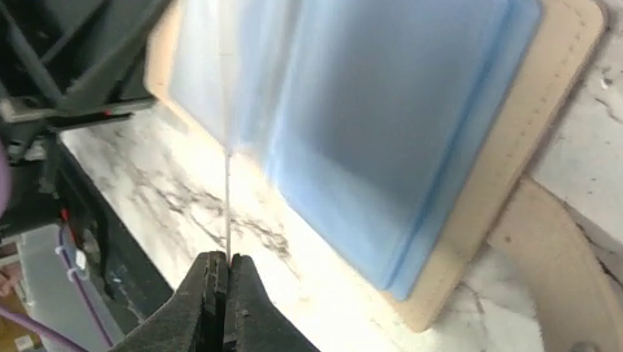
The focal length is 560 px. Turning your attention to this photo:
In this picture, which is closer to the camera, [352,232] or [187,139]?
[352,232]

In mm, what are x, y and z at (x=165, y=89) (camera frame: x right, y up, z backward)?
(-64, 37, -240)

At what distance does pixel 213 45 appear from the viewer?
0.22 metres

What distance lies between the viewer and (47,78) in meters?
0.23

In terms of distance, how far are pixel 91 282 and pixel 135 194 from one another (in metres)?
0.20

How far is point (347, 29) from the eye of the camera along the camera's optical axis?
6.63 inches

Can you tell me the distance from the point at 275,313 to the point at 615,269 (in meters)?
0.08

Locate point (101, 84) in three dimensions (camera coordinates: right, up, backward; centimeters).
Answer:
(-9.1, 4.0, -23.6)

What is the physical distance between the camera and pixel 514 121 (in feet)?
0.45

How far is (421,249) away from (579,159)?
5.6 cm

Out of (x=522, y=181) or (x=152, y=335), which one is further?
(x=522, y=181)

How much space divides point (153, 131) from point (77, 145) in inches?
6.27

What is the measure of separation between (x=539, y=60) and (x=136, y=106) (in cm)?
20.1

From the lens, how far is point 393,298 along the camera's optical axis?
7.33 inches

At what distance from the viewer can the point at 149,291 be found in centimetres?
38.9

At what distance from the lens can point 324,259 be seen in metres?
0.21

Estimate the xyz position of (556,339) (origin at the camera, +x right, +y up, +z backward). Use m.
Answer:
(0.054, -0.036, -0.130)

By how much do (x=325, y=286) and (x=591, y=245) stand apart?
106mm

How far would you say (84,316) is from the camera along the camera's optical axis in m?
0.58

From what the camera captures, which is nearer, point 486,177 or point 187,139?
point 486,177

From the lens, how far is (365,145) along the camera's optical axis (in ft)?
0.58

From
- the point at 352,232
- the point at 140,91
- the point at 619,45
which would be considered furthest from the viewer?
the point at 140,91

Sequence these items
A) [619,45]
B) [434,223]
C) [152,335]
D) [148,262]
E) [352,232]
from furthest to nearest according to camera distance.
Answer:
[148,262], [352,232], [434,223], [619,45], [152,335]
